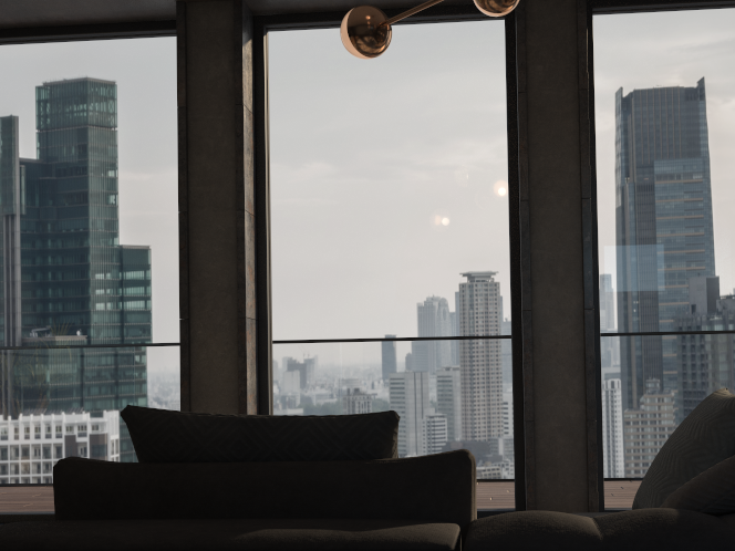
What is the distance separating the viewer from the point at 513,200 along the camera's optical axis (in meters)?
5.60

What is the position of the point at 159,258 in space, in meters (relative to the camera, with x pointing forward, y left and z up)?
(5.90, 1.23, 0.10)

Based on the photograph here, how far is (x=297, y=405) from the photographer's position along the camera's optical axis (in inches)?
224

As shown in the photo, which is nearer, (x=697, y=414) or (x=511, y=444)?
(x=697, y=414)

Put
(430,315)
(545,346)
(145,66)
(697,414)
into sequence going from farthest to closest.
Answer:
(145,66) > (430,315) > (545,346) > (697,414)

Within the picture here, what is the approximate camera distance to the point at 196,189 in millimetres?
5637

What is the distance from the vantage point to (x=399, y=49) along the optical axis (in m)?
5.83

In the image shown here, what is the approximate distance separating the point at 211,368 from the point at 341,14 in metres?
2.19

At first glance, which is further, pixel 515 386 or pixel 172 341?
pixel 172 341

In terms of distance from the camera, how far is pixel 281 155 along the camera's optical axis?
5867 millimetres

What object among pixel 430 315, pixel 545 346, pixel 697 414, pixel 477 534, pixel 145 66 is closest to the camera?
pixel 477 534

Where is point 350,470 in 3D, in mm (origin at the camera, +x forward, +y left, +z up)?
(1717, 31, -346)

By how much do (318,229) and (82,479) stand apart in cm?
406

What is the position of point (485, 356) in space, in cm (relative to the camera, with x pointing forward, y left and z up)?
(557, -68, -47)

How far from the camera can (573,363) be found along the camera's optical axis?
17.2 feet

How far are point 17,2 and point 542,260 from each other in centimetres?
330

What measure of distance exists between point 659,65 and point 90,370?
148 inches

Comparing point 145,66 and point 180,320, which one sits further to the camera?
point 145,66

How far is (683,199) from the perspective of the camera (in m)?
5.51

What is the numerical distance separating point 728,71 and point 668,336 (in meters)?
1.55

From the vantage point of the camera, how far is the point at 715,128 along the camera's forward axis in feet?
18.1

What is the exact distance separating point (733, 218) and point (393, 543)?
453cm

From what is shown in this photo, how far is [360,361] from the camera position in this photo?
18.6 ft
